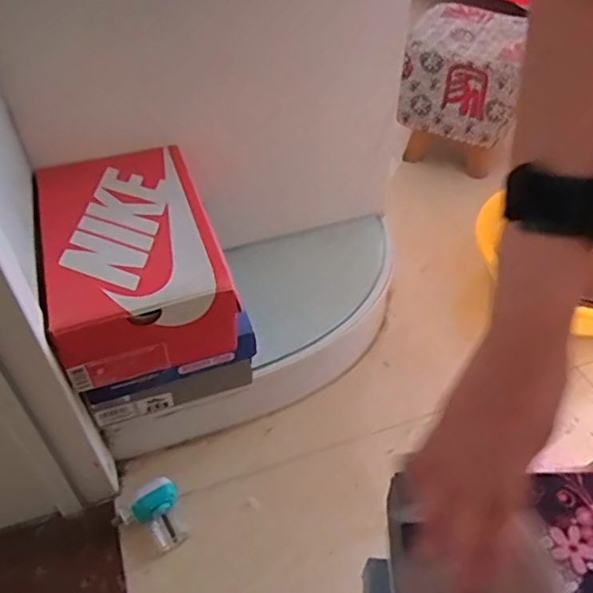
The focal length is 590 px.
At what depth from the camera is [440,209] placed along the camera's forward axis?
1.413m

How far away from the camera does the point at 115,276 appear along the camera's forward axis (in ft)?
2.240

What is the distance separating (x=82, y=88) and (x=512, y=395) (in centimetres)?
52.8

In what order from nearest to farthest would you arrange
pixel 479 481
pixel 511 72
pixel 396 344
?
1. pixel 479 481
2. pixel 396 344
3. pixel 511 72

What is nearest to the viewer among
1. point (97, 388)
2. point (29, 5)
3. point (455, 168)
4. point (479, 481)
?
point (479, 481)

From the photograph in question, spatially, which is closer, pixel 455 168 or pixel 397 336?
pixel 397 336

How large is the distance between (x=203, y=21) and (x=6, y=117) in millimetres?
239

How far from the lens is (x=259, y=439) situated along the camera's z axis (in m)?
0.923

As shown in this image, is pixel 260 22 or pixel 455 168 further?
pixel 455 168

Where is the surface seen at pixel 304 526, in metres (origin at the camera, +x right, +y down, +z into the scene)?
(0.011, 0.319, 0.816)

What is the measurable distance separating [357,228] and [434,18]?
0.575 m

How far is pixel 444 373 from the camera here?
0.974 meters

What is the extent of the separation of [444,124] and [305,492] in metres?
0.870

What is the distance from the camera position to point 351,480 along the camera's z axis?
85.9 centimetres

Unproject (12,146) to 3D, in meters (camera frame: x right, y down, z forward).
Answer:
(-0.311, -0.164, 0.643)

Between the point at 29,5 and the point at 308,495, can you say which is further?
the point at 308,495

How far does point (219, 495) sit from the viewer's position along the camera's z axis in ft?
2.795

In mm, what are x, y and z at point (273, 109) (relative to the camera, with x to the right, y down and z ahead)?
(-35, -287, 898)

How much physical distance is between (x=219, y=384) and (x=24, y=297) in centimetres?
30.0

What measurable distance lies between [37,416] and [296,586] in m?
0.398

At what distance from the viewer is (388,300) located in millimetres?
1099

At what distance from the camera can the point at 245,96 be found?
2.745 feet

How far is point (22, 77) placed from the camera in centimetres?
55.2
